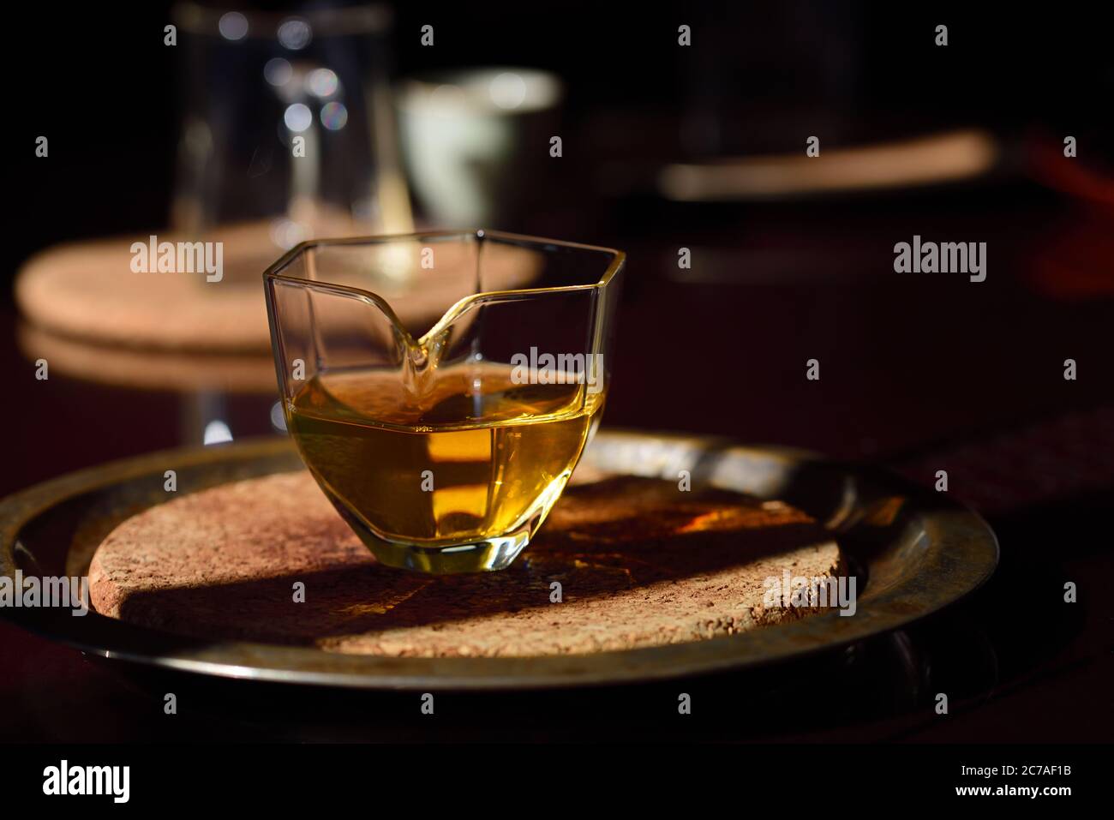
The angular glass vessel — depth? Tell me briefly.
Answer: About 562 millimetres.
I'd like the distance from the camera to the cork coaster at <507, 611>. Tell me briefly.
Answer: 510 millimetres.
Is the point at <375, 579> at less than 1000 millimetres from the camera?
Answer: yes
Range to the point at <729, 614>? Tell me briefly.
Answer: Depth: 505 millimetres.
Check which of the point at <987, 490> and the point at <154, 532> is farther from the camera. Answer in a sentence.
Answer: The point at <987, 490> is the farther one.
